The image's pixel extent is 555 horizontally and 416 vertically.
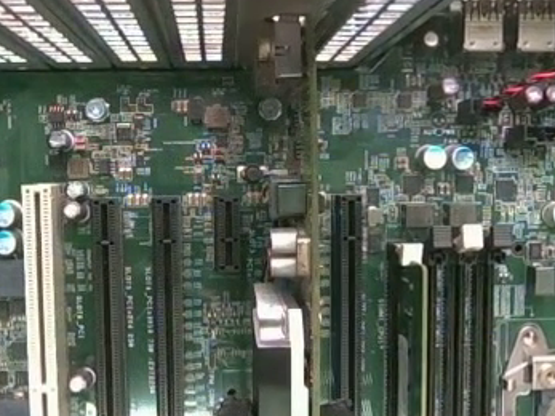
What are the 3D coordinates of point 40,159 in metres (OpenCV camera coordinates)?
(-0.080, -0.017, 0.210)

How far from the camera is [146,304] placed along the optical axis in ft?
0.71

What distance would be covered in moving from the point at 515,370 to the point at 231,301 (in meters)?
0.11

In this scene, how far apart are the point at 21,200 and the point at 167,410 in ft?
0.29

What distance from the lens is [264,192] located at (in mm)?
218

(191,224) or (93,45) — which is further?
(191,224)

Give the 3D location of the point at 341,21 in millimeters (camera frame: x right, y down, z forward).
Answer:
(15, -45, 153)

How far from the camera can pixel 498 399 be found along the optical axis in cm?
23.0

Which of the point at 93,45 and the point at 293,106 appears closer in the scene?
the point at 93,45

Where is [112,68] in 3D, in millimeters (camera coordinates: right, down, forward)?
(-55, -46, 207)

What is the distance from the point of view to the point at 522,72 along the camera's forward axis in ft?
0.73

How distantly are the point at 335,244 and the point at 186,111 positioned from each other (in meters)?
0.07

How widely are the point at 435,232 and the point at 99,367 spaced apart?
122 millimetres

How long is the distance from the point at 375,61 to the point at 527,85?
5.0 cm

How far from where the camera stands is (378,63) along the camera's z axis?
218mm

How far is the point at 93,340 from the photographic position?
0.21 metres

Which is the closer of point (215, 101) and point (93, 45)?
point (93, 45)

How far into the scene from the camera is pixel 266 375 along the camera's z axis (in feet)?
0.47

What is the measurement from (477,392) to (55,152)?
17.0cm

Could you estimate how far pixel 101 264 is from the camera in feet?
0.69

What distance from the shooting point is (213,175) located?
0.710 feet
